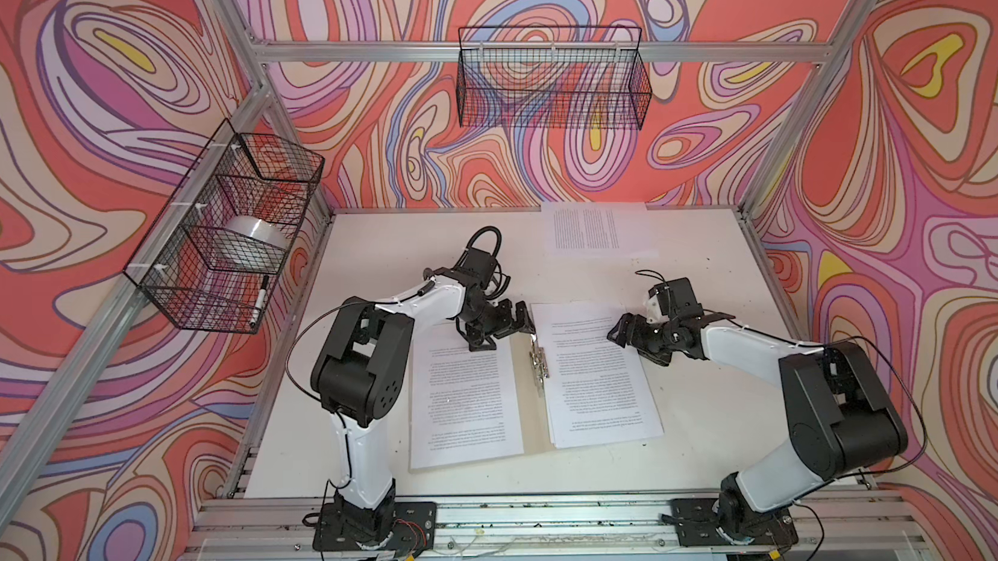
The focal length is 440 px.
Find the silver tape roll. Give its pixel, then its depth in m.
(248, 243), 0.711 m
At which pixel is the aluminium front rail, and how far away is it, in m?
(873, 521), 0.775 m
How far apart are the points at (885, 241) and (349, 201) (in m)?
1.24
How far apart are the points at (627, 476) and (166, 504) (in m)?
0.76
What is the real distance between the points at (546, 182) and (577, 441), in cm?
66.9
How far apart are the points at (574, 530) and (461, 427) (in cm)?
26.7
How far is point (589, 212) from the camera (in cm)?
124.2
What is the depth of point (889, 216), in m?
0.80
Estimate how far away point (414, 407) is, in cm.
88.1
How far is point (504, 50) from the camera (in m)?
0.90
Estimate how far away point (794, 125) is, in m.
1.06
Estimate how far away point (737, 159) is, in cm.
117.3
